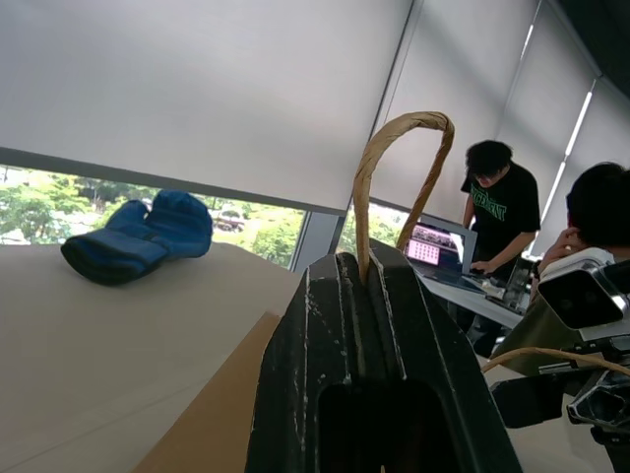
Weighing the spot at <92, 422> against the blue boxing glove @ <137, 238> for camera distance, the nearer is the spot at <92, 422>.
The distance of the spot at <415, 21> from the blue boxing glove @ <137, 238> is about 1179 mm.
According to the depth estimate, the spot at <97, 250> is 526 mm from the camera.
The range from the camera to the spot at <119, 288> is 537 mm.
